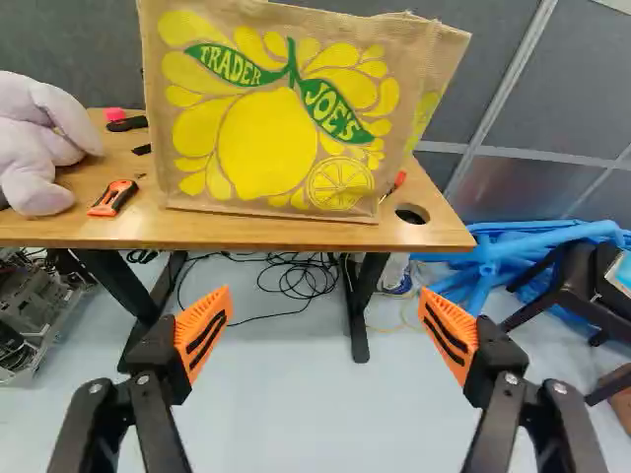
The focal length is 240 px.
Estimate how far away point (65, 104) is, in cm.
43.3
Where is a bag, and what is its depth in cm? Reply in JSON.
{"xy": [277, 119], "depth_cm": 39.6}
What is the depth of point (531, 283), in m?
1.25
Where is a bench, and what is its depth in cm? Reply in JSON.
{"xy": [296, 234], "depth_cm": 44.6}
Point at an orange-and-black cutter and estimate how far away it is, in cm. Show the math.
Position in the image: (113, 197)
Edge pixels: (98, 216), (129, 180)
Span in pixels = √((129 − 98)² + (216 − 180)²) = 48 px
Physical span ≈ 9.3 cm
Distance from the camera = focal length × physical span / span in pixels = 240 × 9.3 / 48 = 46.5 cm
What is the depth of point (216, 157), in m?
0.41
